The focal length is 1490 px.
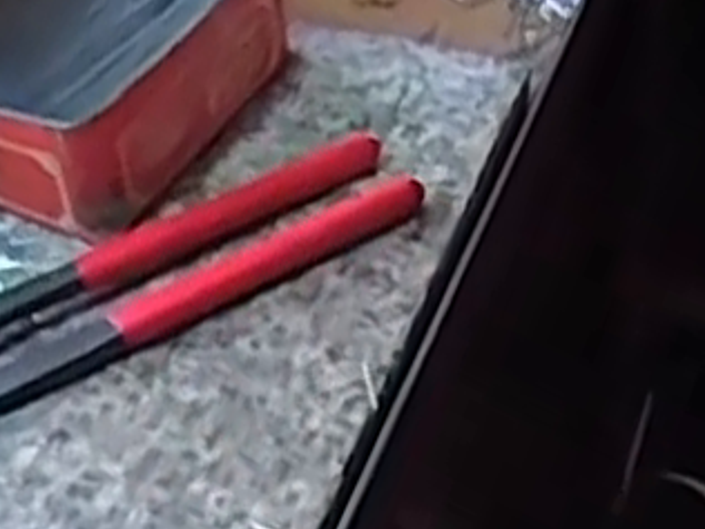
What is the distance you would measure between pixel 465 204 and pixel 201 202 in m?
0.085

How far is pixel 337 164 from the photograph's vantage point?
48.1 centimetres

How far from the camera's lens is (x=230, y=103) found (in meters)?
0.510

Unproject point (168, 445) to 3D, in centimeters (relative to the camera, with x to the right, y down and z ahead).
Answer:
(-5.1, 5.0, 41.5)

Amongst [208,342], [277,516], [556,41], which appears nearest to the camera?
[277,516]

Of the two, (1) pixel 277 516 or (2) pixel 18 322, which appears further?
(2) pixel 18 322

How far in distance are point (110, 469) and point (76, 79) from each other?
0.149 metres

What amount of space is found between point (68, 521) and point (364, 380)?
0.092 metres

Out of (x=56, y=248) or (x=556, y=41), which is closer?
(x=56, y=248)

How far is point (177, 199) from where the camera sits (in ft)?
1.606

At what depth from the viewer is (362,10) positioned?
1.958ft

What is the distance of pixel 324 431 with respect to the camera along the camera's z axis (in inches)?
16.34

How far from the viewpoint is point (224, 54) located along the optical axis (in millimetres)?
502

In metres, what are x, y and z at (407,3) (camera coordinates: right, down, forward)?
(0.022, -0.104, 0.596)

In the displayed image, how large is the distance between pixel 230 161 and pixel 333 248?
5.6cm

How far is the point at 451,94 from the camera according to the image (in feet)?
1.686

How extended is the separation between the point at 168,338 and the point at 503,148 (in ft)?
0.439

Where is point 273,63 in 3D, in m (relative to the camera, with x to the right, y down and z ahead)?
(-0.027, -0.070, 0.520)

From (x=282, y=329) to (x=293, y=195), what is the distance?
53mm

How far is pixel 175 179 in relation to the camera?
495 mm

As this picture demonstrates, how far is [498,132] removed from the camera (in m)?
0.498

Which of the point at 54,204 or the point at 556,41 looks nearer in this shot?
the point at 54,204

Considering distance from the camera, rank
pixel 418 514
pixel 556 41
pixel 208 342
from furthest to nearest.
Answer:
1. pixel 418 514
2. pixel 556 41
3. pixel 208 342
